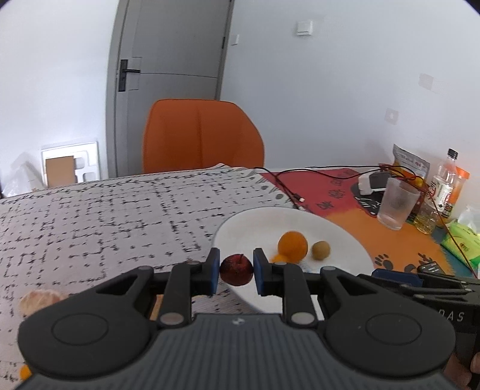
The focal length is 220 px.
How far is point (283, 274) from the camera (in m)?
0.099
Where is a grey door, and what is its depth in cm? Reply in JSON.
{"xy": [168, 78], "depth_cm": 138.3}
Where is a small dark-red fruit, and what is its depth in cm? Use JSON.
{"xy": [236, 269], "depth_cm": 12.9}
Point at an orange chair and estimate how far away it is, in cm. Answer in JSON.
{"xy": [201, 135], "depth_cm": 78.2}
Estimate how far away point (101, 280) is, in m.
0.210
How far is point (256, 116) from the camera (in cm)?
130.5
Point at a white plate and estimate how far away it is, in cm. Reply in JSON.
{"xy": [248, 227], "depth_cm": 30.4}
